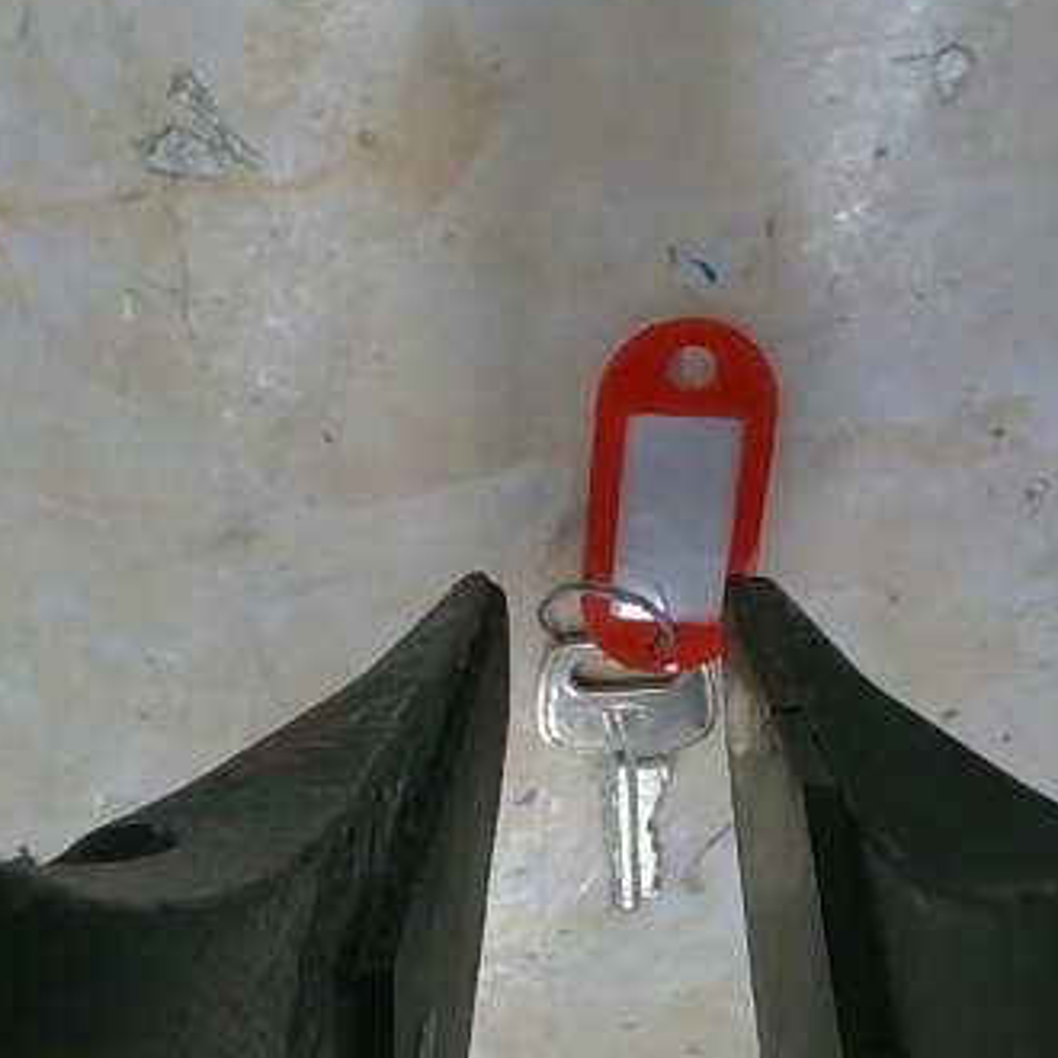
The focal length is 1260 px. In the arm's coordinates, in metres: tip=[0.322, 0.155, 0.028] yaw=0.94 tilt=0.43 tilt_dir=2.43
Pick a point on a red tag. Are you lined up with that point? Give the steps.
Red tag: pixel (687, 399)
Going straight down, the gripper lands at: (620, 545)
Offset right in the picture: about 0.009 m
Offset up in the picture: about 0.020 m
Picture right, in the arm's axes = (cos(yaw), sin(yaw)) = (cos(0.94), sin(0.94)) = (0.590, 0.808)
Picture up, in the arm's axes = (-sin(yaw), cos(yaw)) = (-0.808, 0.590)
Move = offset right * picture right + offset up * picture up = 0.009 * (0.590, 0.808) + 0.020 * (-0.808, 0.590) = (-0.011, 0.019) m
New position = tip + move = (0.322, 0.155) + (-0.011, 0.019) = (0.311, 0.174) m
Distance to move = sqrt((-0.011)^2 + 0.019^2) = 0.022 m
Lined up (within 0.02 m)? 0.022 >= 0.02, so no
